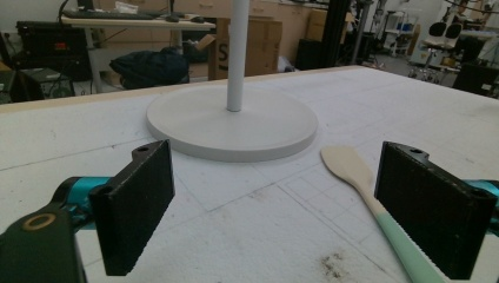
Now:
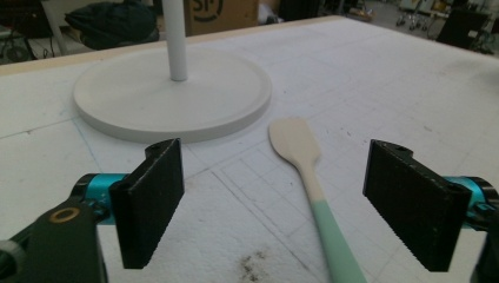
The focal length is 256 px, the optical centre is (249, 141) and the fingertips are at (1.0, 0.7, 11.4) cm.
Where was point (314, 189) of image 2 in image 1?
[374, 204]
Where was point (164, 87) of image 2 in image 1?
[222, 116]
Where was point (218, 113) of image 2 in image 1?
[275, 138]
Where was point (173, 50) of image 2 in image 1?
[233, 84]
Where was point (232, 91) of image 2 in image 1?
[283, 121]
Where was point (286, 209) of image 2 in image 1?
[352, 219]
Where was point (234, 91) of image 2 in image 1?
[285, 121]
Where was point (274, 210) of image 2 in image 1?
[342, 220]
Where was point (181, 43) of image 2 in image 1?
[241, 79]
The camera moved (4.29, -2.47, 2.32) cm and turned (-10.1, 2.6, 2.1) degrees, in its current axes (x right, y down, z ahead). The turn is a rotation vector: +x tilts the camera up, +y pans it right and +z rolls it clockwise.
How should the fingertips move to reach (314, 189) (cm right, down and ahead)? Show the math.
Match in image 1: (374, 204)
Lens distortion: small
Corrected for the turn = (374, 204) rotated by (10.1, -2.6, -2.1) degrees = (358, 153)
Disparity in x = 358 - 314 = 44 px
Pixels from centre = 358 - 249 = 109 px
Depth = (focal length · move right - pixels from centre · move ahead) / disparity = (256 · 4.29 - 109 · 2.32) / 44 = (1098.24 - 252.88) / 44 = 845.36 / 44 = 19.2 cm
Right of the camera = (x - centre x) · depth / focal length = (314 - 249) · 19.2 / 256 = 4.9 cm
Down from the camera = (y - centre y) · depth / focal length = (189 - 141) · 19.2 / 256 = 3.6 cm
From the fingertips = (right, down, depth) - fingertips = (4.9, 3.6, 19.2) - (1.0, 0.7, 11.4) = (3.9, 2.9, 7.8) cm
If I closed now, would that point be between the fingertips? no
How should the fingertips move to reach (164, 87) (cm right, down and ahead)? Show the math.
Match in image 1: (222, 116)
Lens distortion: small
Corrected for the turn = (222, 116) rotated by (10.1, -2.6, -2.1) degrees = (207, 70)
Disparity in x = 207 - 164 = 43 px
Pixels from centre = 207 - 249 = -42 px
Depth = (focal length · move right - pixels from centre · move ahead) / disparity = (256 · 4.29 - (-42) · 2.32) / 43 = (1098.24 - (-97.44)) / 43 = 1195.68 / 43 = 27.8 cm
Right of the camera = (x - centre x) · depth / focal length = (164 - 249) · 27.8 / 256 = -9.2 cm
Down from the camera = (y - centre y) · depth / focal length = (87 - 141) · 27.8 / 256 = -5.9 cm
From the fingertips = (right, down, depth) - fingertips = (-9.2, -5.9, 27.8) - (1.0, 0.7, 11.4) = (-10.2, -6.6, 16.4) cm
If I closed now, would that point be between the fingertips? no
